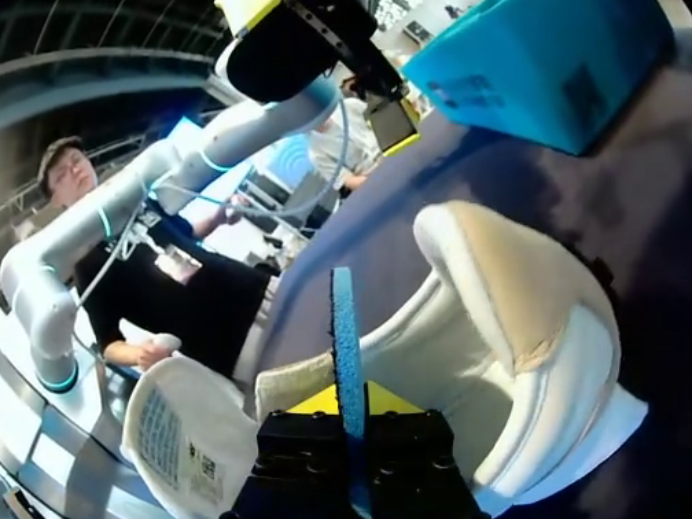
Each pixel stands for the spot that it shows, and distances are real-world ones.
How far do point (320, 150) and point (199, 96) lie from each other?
5.969 metres

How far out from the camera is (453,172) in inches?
14.23

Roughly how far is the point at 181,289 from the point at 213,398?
0.738 metres

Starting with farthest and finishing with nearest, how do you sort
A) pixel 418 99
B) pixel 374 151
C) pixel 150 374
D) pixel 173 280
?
pixel 418 99 → pixel 374 151 → pixel 173 280 → pixel 150 374

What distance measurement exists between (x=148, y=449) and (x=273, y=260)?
4.321m

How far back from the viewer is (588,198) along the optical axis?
0.152m

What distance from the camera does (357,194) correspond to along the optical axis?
75.2cm

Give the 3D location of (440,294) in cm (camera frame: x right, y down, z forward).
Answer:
(3.6, 1.3, 10.7)

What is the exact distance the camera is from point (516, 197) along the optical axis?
0.226 m

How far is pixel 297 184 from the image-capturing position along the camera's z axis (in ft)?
10.423

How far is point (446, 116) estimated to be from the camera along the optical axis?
18.12 inches

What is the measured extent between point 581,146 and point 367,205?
0.463 metres

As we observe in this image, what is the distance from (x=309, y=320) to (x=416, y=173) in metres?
0.313

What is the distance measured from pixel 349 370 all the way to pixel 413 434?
3.1 centimetres

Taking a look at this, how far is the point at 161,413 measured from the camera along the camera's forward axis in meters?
0.084

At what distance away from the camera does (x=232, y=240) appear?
3.913 m

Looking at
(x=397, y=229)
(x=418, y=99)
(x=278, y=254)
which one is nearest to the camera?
(x=397, y=229)

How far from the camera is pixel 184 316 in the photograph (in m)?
0.710

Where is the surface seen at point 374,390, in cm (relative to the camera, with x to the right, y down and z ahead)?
(1.0, 4.9, 9.9)

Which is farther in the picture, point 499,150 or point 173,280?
point 173,280

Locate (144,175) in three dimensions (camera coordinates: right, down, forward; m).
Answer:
(-0.437, -0.190, 0.499)

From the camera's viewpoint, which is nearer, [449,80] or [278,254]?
[449,80]

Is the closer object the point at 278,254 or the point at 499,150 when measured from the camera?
the point at 499,150
